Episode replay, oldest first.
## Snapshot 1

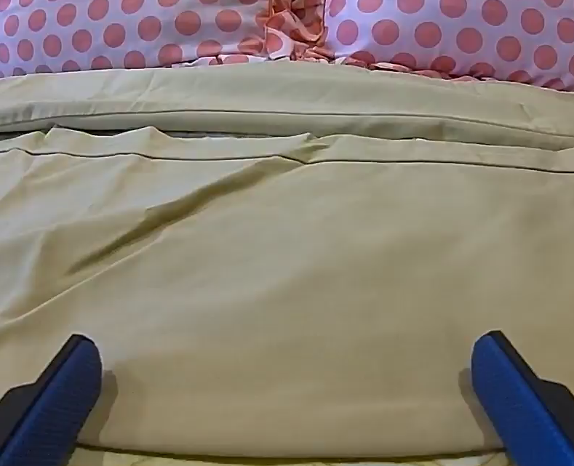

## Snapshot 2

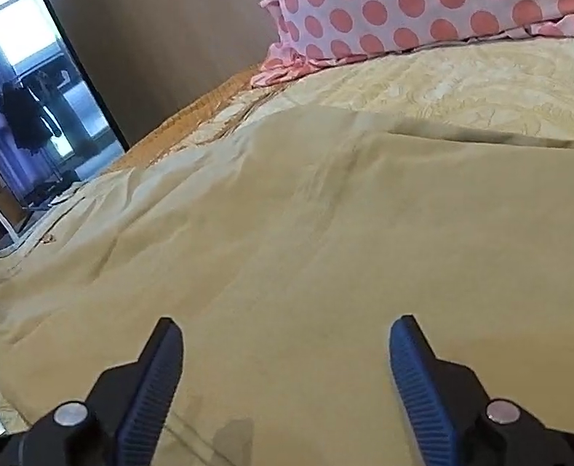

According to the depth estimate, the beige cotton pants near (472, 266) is 6.3 in from the camera.
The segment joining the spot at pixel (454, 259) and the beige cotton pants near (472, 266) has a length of 0.4 in.
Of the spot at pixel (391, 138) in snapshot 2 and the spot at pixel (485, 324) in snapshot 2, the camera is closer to the spot at pixel (485, 324) in snapshot 2.
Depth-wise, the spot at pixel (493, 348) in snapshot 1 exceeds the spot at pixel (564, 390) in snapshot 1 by 0.8 in.
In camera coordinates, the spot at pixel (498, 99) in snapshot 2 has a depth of 10.3 in.
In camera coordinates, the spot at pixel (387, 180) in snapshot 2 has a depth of 8.8 in.
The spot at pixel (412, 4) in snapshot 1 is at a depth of 16.1 in.
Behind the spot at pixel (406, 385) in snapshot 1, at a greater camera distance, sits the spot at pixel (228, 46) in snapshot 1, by 13.6 in.
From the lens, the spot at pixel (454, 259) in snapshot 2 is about 6.6 in away.
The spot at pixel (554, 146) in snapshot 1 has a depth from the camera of 10.2 in.
